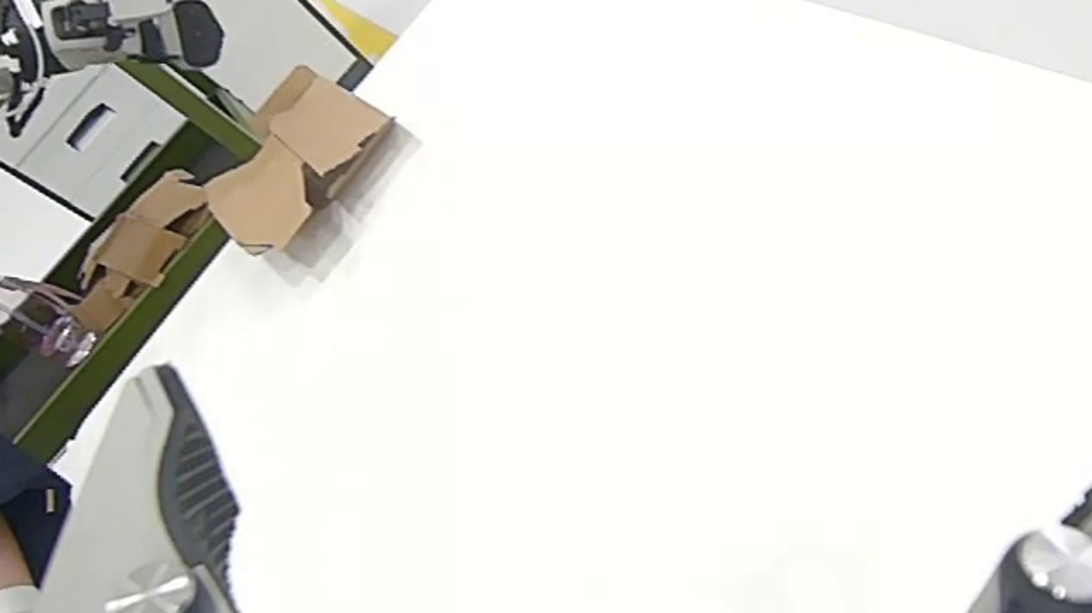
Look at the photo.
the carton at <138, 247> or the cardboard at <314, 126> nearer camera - The cardboard
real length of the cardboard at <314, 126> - 143 millimetres
